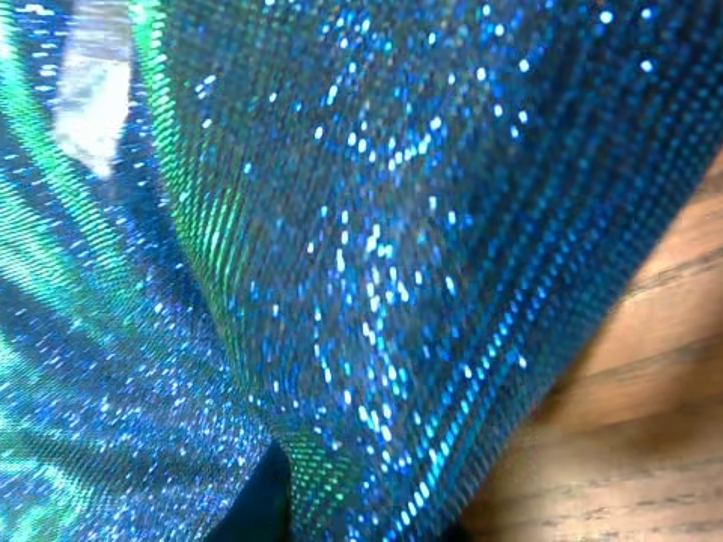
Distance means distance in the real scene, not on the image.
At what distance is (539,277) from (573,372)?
0.03m

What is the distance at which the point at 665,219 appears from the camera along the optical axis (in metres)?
0.08

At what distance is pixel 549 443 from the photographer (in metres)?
0.10

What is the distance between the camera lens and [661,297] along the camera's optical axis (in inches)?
3.45

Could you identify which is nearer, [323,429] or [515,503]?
[323,429]

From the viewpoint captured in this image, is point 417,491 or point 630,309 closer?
point 417,491

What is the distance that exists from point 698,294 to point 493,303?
0.121 ft

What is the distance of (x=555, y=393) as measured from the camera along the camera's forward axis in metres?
0.10

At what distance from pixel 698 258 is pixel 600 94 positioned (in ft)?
0.11

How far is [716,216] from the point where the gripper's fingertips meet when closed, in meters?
0.08

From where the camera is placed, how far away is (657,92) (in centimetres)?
7.3

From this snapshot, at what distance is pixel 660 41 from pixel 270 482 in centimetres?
8.3

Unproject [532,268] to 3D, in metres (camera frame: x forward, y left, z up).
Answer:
(0.079, -0.027, 0.000)

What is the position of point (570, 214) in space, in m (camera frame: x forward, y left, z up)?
(0.078, -0.033, 0.009)

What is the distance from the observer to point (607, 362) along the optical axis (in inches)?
3.69

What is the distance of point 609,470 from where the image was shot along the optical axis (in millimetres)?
97

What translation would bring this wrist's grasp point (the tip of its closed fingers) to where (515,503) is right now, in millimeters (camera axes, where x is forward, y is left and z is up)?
(12, -38, -16)

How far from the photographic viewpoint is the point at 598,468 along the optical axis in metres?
0.10

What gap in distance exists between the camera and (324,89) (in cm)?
9.6

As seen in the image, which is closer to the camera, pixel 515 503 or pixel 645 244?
pixel 645 244

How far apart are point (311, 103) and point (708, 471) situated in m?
0.10

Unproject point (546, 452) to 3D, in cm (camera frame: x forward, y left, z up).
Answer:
(10.2, -3.8, -3.7)

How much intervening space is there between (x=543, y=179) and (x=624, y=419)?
0.05 meters
